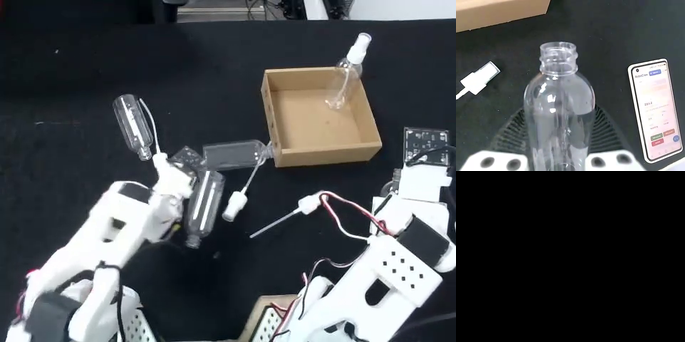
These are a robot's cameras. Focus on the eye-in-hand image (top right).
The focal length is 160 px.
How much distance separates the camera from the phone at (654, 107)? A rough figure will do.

~268mm.

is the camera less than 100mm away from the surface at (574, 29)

No.

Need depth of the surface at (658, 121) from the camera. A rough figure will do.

~270mm.

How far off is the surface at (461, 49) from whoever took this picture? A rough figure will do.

~203mm.

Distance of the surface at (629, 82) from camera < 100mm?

No.

